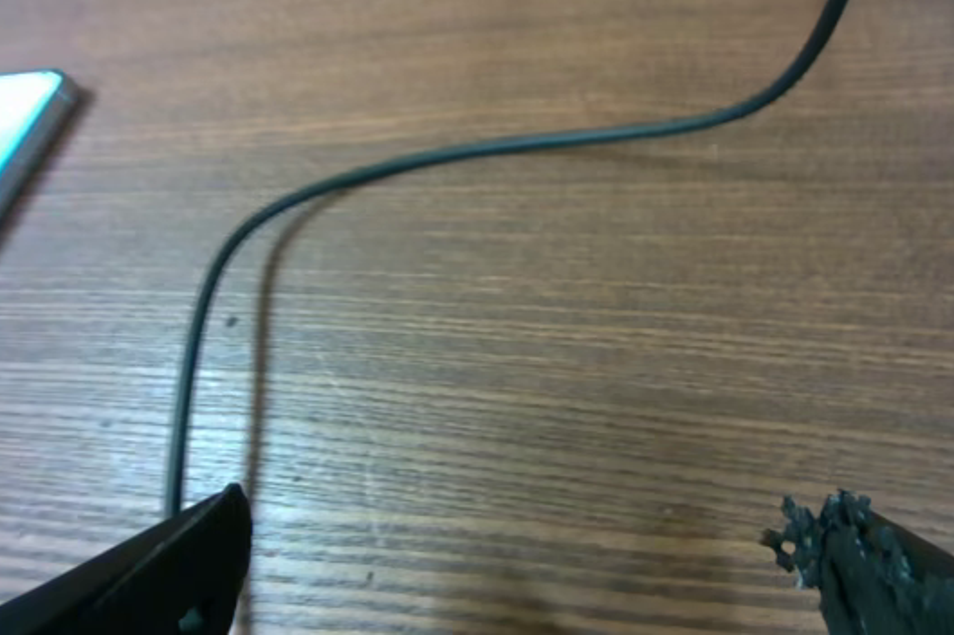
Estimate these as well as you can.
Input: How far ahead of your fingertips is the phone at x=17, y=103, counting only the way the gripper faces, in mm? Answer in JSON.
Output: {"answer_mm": 160}
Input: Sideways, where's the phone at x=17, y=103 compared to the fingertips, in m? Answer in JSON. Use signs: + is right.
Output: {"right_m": -0.198}
